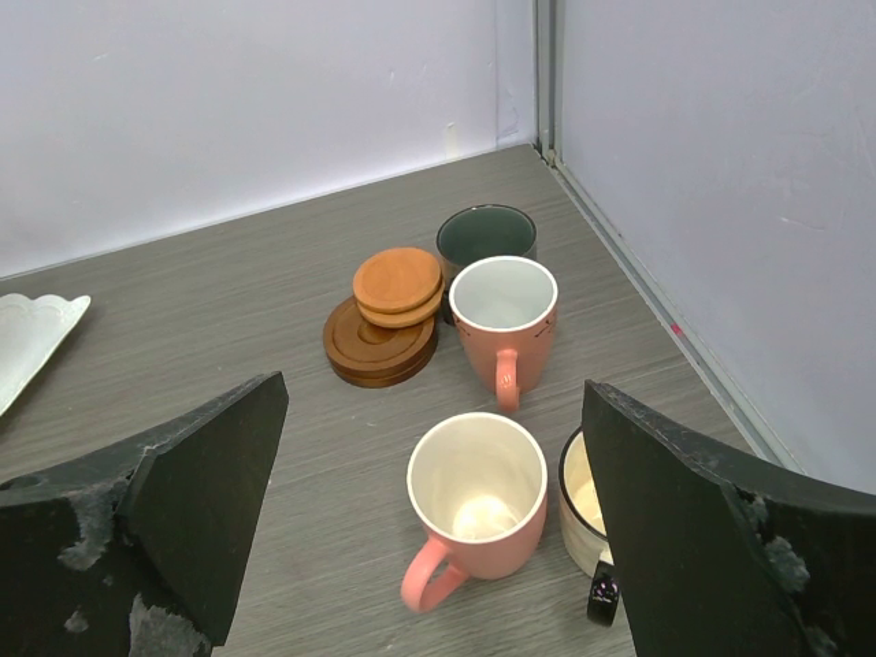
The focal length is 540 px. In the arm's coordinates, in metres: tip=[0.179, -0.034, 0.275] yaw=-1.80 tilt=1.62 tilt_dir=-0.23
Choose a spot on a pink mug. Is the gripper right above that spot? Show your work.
Pink mug: pixel (475, 471)
Spot straight below the gripper: (506, 636)
Error right in the picture ≈ -0.010 m
Error up in the picture ≈ 0.089 m
Picture right, in the arm's axes = (cos(yaw), sin(yaw)) = (cos(-1.80), sin(-1.80)) = (-0.227, -0.974)
Picture up, in the arm's axes = (-sin(yaw), cos(yaw)) = (0.974, -0.227)
Move = error right · picture right + error up · picture up = -0.010 · (-0.227, -0.974) + 0.089 · (0.974, -0.227) = (0.089, -0.010) m
Target = tip + move = (0.179, -0.034) + (0.089, -0.010) = (0.268, -0.044) m
Distance to move = √(0.089² + (-0.010)²) = 0.090 m
Lined up (within 0.02 m)? 0.090 ≥ 0.02, so no
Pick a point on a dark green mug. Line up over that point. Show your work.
Dark green mug: pixel (482, 232)
Spot straight below the gripper: (506, 636)
Error right in the picture ≈ 0.007 m (measured in the arm's xy plane; from this camera angle, the point appears left of the landing spot)
Error up in the picture ≈ 0.327 m
Picture right, in the arm's axes = (cos(yaw), sin(yaw)) = (cos(-1.80), sin(-1.80)) = (-0.227, -0.974)
Picture up, in the arm's axes = (-sin(yaw), cos(yaw)) = (0.974, -0.227)
Move = error right · picture right + error up · picture up = 0.007 · (-0.227, -0.974) + 0.327 · (0.974, -0.227) = (0.317, -0.081) m
Target = tip + move = (0.179, -0.034) + (0.317, -0.081) = (0.496, -0.115) m
Distance to move = √(0.317² + (-0.081)²) = 0.327 m
Lined up already (within 0.02 m)? 0.327 ≥ 0.02, so no
